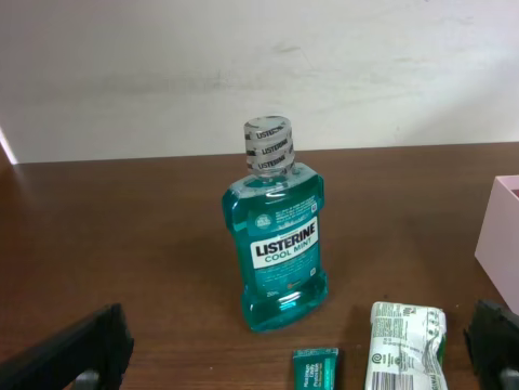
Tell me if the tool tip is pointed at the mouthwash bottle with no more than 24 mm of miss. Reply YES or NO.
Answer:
NO
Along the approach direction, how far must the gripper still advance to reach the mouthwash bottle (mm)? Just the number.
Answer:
141
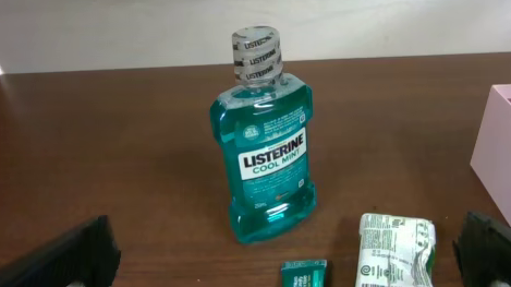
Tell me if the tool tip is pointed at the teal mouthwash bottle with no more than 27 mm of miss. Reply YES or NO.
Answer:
NO
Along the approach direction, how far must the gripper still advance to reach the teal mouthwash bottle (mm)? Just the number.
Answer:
141
